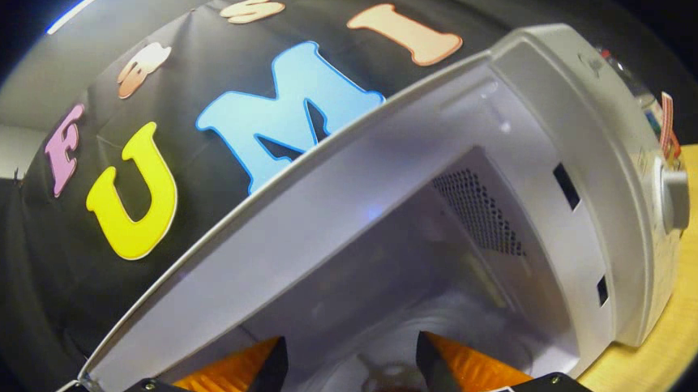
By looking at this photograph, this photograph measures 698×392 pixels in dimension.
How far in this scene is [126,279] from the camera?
435 millimetres

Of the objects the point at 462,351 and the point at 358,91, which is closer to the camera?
the point at 462,351

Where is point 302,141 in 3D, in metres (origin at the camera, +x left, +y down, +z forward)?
(0.087, -0.121, 0.493)

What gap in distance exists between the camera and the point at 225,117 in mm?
518

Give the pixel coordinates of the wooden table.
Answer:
[691, 313]

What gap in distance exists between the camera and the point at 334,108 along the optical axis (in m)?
0.497

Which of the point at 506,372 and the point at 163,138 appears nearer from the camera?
the point at 506,372

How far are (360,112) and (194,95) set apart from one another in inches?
16.44

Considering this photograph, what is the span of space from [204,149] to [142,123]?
10.95 inches

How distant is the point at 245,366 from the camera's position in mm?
91

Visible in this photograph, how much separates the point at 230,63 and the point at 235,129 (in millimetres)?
244

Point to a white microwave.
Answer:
[586,134]

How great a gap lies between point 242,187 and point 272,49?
0.411 meters

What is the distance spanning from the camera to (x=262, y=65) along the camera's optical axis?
53.9 cm

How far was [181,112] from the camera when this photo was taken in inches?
20.98

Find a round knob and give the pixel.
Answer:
(674, 199)

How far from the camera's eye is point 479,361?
8.9cm

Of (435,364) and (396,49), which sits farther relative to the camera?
(396,49)

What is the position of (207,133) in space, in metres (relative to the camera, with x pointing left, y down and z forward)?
(0.308, -0.170, 0.515)

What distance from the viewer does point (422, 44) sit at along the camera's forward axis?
502 mm
